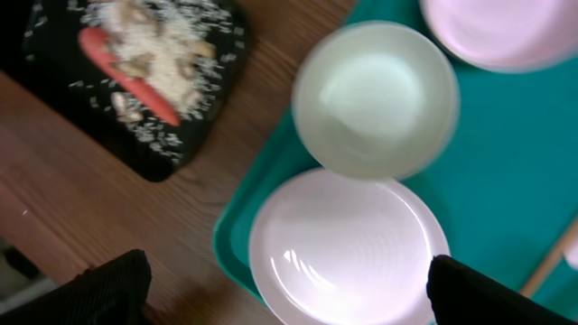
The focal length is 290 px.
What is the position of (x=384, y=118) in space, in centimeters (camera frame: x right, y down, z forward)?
(8.4, -4.0, 26.3)

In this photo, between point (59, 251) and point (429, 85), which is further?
point (59, 251)

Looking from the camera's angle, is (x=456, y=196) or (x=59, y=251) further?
(x=59, y=251)

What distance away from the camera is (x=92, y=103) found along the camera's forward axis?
1.090ft

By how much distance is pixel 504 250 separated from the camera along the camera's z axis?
0.262m

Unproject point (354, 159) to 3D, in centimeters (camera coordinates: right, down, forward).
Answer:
(5.7, -0.3, 26.2)

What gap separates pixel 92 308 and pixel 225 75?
10.00 inches

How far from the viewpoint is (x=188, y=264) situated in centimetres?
34.4

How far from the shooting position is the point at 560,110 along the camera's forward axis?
23.5 cm

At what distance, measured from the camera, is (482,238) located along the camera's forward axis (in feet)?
0.867

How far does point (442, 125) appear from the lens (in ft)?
0.710

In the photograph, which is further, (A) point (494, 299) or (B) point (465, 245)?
(B) point (465, 245)

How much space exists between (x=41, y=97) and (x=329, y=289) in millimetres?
388

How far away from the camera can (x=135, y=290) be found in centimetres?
8.8

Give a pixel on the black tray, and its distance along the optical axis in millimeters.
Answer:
(194,135), 308 millimeters

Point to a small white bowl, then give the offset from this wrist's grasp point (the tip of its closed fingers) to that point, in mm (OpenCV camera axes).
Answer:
(348, 248), offset (59, 51, 196)

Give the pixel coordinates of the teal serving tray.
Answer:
[506, 181]

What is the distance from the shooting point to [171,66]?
29.1 centimetres

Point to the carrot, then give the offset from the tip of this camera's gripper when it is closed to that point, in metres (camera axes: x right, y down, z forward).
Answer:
[136, 82], offset (-0.153, -0.115, 0.198)

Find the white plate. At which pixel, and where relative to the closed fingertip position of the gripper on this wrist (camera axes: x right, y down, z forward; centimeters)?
(506, 32), offset (17.2, -13.8, 13.5)

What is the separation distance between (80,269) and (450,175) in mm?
456

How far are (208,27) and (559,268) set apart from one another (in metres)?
0.389
